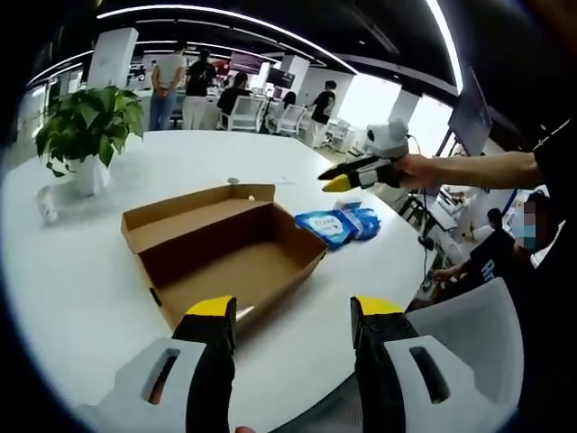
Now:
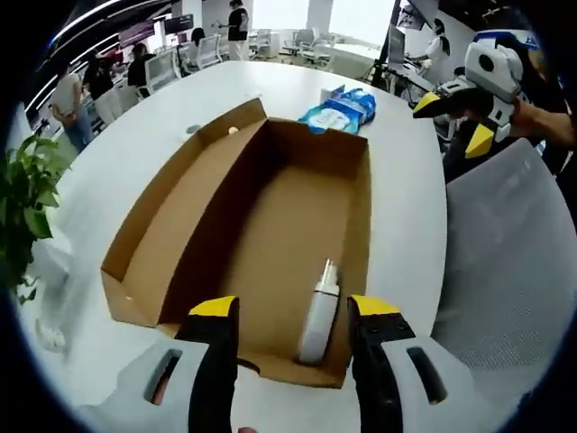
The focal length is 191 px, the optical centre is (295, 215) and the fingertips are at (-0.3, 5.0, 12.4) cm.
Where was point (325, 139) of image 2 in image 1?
[299, 233]
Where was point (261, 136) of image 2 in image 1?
[260, 211]
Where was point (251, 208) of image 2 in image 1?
[228, 251]
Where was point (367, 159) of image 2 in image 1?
[317, 261]
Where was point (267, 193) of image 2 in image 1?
[243, 250]
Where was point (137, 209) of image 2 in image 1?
[164, 204]
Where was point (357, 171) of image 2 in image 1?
[305, 266]
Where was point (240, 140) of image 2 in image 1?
[246, 206]
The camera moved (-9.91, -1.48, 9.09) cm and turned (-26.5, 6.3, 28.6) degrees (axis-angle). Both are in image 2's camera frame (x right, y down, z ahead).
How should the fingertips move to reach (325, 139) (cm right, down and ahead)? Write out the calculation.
Match in image 1: (299, 233)
Lens distortion: small
Without the rotation = (299, 233) rotated by (26.5, -6.3, -28.6) degrees = (264, 146)
Disparity in x = 264 − 325 = -61 px
Pixels from centre = 264 − 295 = -31 px
Depth = (focal length × move right − pixels from centre × move ahead) ÷ disparity = (191 × (-9.91) − (-31) × 9.09) ÷ (-61) = (-1892.81 − (-281.79)) ÷ (-61) = -1611.02 ÷ (-61) = 26.4 cm
Right of the camera ≈ 4.4 cm
Down from the camera ≈ -11.2 cm
From the fingertips = (right, down, depth) − fingertips = (4.4, -11.2, 26.4) − (-0.3, 5.0, 12.4) = (4.7, -16.2, 14.0) cm
Is that point where the fingertips would close? no
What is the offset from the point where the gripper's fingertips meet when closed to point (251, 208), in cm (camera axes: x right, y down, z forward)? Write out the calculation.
Match in image 1: (228, 251)
Lens distortion: small
Without the rotation = (228, 251) rotated by (26.5, -6.3, -28.6) degrees = (210, 199)
Disparity in x = 210 − 251 = -41 px
Pixels from centre = 210 − 295 = -85 px
Depth = (focal length × move right − pixels from centre × move ahead) ÷ disparity = (191 × (-9.91) − (-85) × 9.09) ÷ (-41) = (-1892.81 − (-772.65)) ÷ (-41) = -1120.16 ÷ (-41) = 27.3 cm
Right of the camera ≈ -6.5 cm
Down from the camera ≈ -0.9 cm
From the fingertips = (right, down, depth) − fingertips = (-6.5, -0.9, 27.3) − (-0.3, 5.0, 12.4) = (-6.2, -5.9, 14.9) cm
Is that point where the fingertips would close? no
